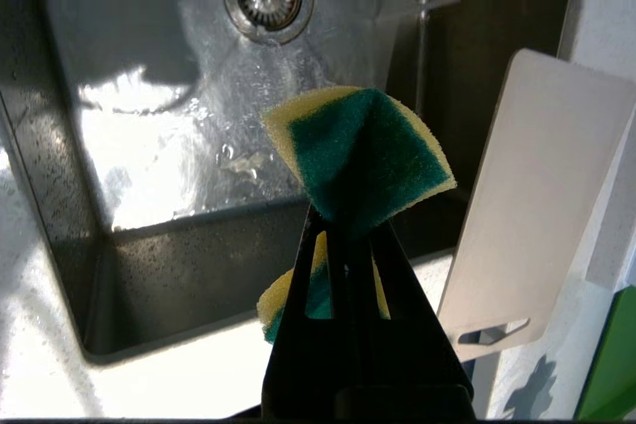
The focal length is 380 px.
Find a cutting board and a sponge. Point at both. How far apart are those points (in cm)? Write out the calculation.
Cutting board: pixel (565, 103), depth ≈ 40.9 cm
Sponge: pixel (358, 148), depth ≈ 9.9 cm
Difference across the image ≈ 28.3 cm
Depth difference = 40.9 - 9.9 = 31.0 cm
Total distance = sqrt(difference across the image^2 + depth difference^2) = sqrt(28.3^2 + 31.0^2) = 42.0 cm
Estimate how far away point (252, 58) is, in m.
0.48
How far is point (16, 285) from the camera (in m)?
0.24
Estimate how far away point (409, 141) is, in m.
0.10
